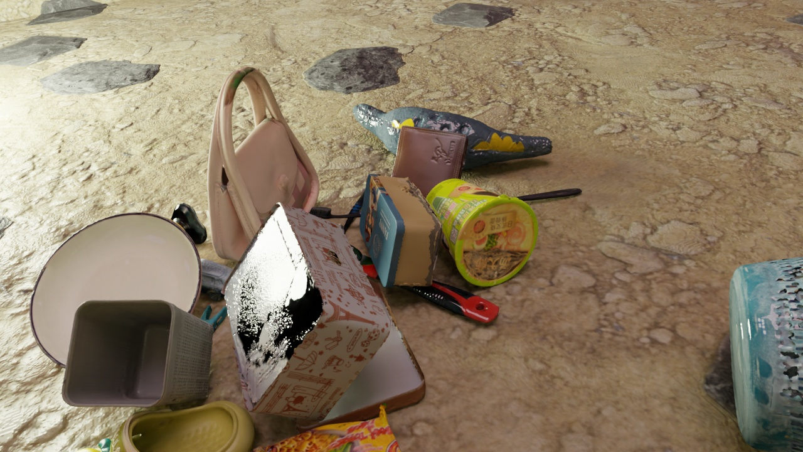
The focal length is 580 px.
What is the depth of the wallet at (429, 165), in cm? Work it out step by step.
Opposite edges: (395, 157), (462, 170)
Actual span ~ 9.8 cm
Apparent span = sqrt((462 - 395)**2 + (170 - 157)**2) = 68 px
Depth = focal length * actual span / apparent span = 580 * 9.8 / 68 = 83.6 cm
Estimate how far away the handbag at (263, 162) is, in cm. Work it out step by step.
Opposite edges: (237, 69), (237, 260)
Actual span ~ 24.7 cm
Apparent span = 260 - 69 = 191 px
Depth = focal length * actual span / apparent span = 580 * 24.7 / 191 = 75.0 cm
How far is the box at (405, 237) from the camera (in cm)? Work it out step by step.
Opposite edges: (398, 177), (398, 285)
Actual span ~ 13.1 cm
Apparent span = 285 - 177 = 108 px
Depth = focal length * actual span / apparent span = 580 * 13.1 / 108 = 70.4 cm
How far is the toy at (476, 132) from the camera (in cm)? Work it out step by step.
Opposite edges: (352, 110), (551, 152)
Actual span ~ 32.6 cm
Apparent span = sqrt((551 - 352)**2 + (152 - 110)**2) = 203 px
Depth = focal length * actual span / apparent span = 580 * 32.6 / 203 = 93.1 cm
